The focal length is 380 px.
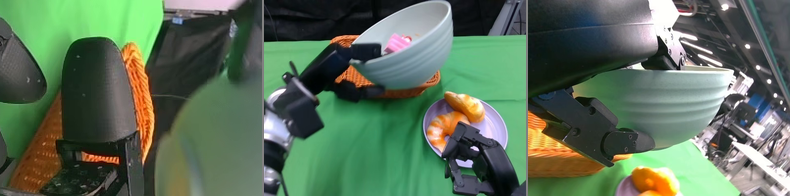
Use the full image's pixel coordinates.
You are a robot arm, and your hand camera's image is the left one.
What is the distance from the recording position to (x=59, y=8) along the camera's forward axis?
0.449 metres

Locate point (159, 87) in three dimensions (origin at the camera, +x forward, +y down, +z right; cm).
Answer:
(117.5, -2.9, 8.2)

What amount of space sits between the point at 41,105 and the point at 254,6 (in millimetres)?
260

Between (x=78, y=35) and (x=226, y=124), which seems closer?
(x=226, y=124)

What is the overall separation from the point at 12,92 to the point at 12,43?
0.069ft

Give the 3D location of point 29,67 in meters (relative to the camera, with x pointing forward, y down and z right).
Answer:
(0.143, -0.012, -0.038)

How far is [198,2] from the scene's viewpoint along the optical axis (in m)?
2.732

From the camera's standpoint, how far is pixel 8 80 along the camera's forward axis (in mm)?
134

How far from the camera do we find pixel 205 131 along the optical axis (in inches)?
9.43

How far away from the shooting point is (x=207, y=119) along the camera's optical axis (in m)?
0.242

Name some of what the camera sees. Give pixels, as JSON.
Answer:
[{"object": "basket", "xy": [136, 102]}]

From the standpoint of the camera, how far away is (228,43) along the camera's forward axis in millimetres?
1230

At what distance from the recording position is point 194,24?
1.280m

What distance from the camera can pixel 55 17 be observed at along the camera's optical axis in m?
0.443

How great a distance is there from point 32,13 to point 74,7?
9.2 cm

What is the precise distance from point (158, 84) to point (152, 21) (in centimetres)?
42.0
